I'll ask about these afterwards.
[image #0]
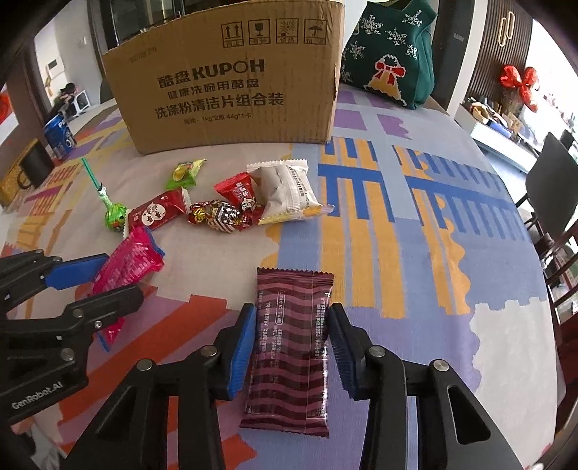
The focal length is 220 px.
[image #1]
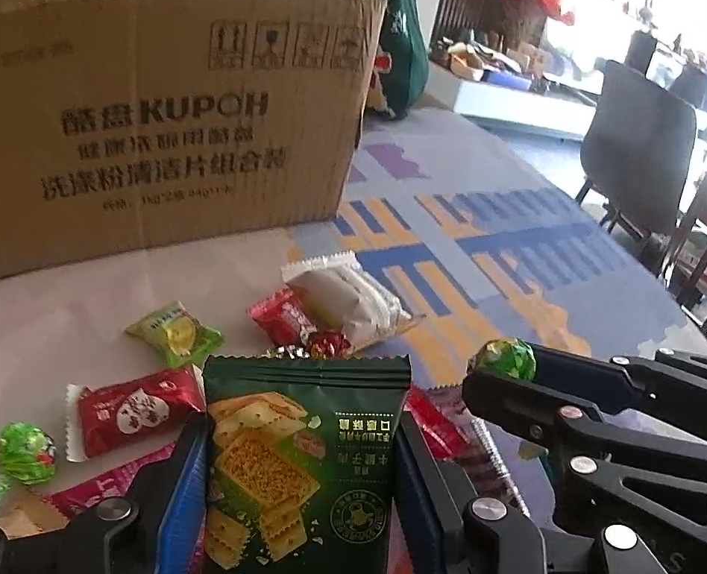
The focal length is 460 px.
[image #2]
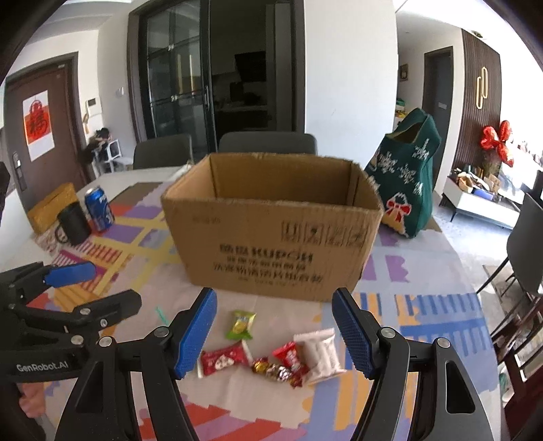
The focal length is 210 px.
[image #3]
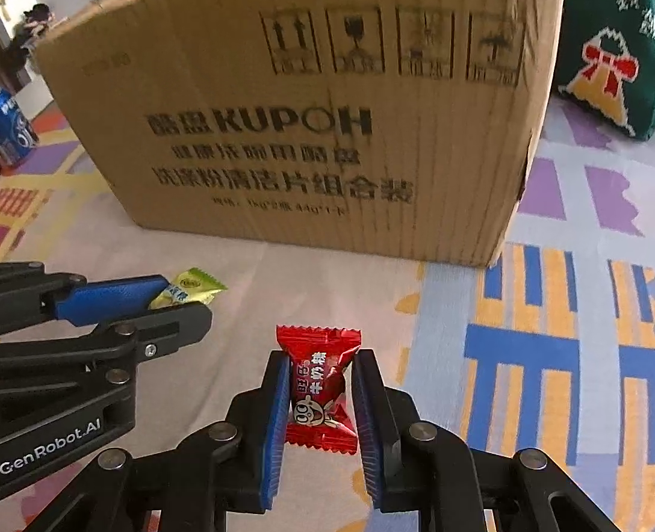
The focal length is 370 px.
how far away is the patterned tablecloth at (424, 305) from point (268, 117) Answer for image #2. 165.9 cm.
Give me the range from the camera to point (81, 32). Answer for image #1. 14.7 cm.
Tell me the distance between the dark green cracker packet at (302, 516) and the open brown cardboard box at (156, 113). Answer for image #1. 18.6 cm.
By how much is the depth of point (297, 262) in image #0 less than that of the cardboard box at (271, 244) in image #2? 6.9 cm.
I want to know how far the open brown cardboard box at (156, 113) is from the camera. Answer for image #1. 19.2 cm.
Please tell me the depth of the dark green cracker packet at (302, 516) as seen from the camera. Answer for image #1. 9.4 cm.
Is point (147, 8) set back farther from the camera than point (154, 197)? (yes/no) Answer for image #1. No.
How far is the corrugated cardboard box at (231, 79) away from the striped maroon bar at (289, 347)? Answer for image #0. 20.7 cm.
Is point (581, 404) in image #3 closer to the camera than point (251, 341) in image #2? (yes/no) Yes.
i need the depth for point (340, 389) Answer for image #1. 10.9 cm.
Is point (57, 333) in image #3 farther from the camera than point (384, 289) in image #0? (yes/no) Yes.
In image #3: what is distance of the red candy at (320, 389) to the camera 11.1 cm.
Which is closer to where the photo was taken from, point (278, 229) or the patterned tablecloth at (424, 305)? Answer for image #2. Point (278, 229).
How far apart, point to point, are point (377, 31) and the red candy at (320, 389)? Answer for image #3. 11.1 cm.
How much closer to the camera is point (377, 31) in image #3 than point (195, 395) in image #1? 7.6 cm.
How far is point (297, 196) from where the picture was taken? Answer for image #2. 33.1 cm.
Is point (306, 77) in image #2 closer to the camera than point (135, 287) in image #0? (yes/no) No.
